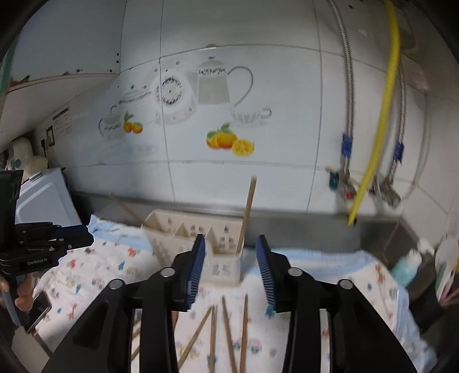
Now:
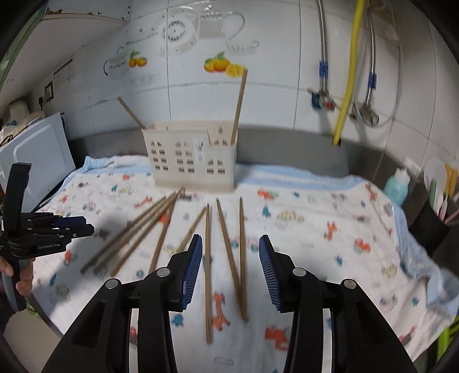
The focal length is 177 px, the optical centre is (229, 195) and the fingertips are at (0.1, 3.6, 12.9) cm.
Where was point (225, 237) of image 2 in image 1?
[228, 339]
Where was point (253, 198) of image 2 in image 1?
[258, 294]
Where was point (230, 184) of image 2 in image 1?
[236, 281]
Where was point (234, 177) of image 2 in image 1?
[240, 271]
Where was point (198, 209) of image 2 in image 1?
[204, 307]
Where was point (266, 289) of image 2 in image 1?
out of view
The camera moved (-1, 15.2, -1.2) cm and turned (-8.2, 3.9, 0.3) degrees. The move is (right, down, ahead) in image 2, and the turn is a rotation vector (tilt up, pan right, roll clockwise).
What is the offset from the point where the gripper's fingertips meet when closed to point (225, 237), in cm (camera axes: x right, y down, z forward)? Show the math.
Match in image 1: (228, 339)
Lens distortion: too large to triangulate
Depth by eye ~ 28.0 cm
Right of the camera ~ -0.6 cm
Down from the camera ~ 6.8 cm
From the fingertips = (right, down, depth) - fingertips = (-0.6, 6.8, 28.0) - (0.1, 3.6, 12.9) = (-0.7, 3.2, 15.1) cm
Between the fingers? no
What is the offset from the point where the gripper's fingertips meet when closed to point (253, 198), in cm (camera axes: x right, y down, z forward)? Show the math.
Match in image 1: (258, 294)
Lens distortion: too large to triangulate
Depth by eye ~ 36.6 cm
Right of the camera ~ 5.1 cm
Down from the camera ~ 0.7 cm
From the fingertips = (right, down, depth) - fingertips = (5.1, 0.7, 36.6) - (0.1, 3.6, 12.9) = (5.0, -2.9, 23.7) cm
Between the fingers? no
